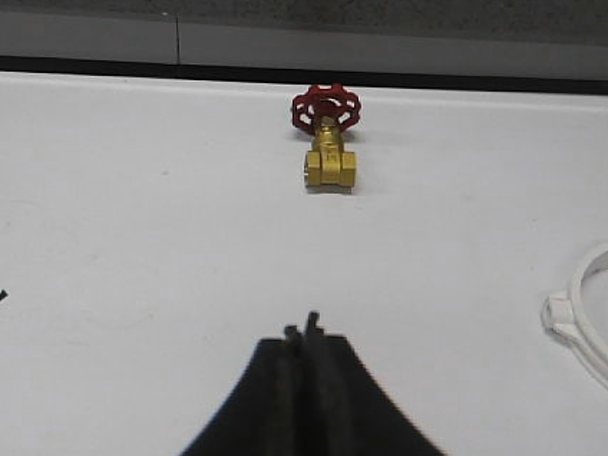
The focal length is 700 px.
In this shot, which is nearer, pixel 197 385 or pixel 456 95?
pixel 197 385

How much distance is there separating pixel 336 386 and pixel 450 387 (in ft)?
0.998

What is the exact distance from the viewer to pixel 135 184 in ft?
1.589

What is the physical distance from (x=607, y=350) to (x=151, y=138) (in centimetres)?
33.7

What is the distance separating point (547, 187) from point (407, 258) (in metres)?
0.136

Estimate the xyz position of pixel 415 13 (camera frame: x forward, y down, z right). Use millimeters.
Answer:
(548, -167, 86)

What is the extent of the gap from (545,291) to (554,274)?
1.7 centimetres

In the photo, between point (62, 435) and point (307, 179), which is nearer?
point (62, 435)

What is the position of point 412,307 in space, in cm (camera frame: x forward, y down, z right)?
(42.7, 4.8, 6.6)

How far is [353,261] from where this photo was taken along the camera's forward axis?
44.9cm

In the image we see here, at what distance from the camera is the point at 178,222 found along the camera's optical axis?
461 mm

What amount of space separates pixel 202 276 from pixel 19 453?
14.1 centimetres

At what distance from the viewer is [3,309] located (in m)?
0.400

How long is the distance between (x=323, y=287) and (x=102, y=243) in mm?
142

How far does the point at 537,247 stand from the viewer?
1.549 ft

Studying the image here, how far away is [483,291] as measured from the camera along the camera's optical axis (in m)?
0.441

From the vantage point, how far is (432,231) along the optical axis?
0.475 meters

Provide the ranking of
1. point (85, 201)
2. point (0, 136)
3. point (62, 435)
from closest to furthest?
1. point (62, 435)
2. point (85, 201)
3. point (0, 136)

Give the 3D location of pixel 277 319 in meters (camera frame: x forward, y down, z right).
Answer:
(0.412, 0.053, -0.016)

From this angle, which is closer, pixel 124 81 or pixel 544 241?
pixel 544 241

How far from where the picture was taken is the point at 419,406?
1.243 feet

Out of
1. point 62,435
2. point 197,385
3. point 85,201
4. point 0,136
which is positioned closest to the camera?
point 62,435

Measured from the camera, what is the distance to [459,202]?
1.631ft
